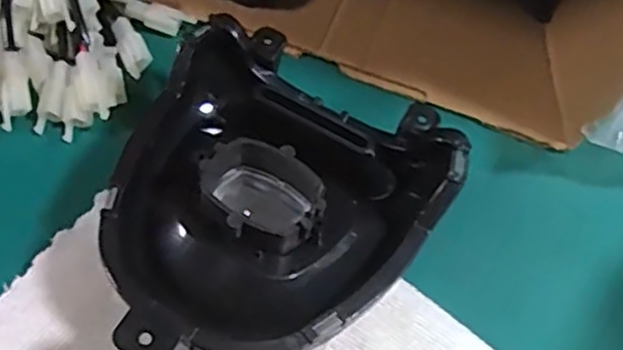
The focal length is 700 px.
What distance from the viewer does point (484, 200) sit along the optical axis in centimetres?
34.9

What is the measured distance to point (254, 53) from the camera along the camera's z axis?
0.318m

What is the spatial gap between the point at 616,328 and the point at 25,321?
261 millimetres

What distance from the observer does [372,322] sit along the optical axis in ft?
0.980

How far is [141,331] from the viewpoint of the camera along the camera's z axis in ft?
0.766

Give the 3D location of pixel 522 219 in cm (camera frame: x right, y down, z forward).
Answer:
(10.4, 2.2, 34.6)

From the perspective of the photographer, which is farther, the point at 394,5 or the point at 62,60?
the point at 394,5

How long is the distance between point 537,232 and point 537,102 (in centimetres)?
7.3

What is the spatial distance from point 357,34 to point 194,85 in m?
0.117

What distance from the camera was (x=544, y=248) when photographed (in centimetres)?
34.0

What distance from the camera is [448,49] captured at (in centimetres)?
38.7

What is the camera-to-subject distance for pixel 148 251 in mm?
273

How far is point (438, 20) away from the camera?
39.5 cm

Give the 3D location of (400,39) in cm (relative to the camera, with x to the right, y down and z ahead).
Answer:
(4.9, -7.5, 38.7)

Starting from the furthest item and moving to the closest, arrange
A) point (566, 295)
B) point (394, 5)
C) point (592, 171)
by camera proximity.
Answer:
point (394, 5)
point (592, 171)
point (566, 295)

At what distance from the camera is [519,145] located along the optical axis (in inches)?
14.29

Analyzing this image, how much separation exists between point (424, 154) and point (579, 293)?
0.340ft

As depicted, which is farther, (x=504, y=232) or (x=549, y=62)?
(x=549, y=62)

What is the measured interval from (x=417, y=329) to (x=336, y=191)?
6.9cm

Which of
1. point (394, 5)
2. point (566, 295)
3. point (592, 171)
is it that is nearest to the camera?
point (566, 295)

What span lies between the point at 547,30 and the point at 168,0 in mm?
211

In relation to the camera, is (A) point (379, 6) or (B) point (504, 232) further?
(A) point (379, 6)

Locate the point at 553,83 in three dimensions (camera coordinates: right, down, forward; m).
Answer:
(0.130, -0.049, 0.377)
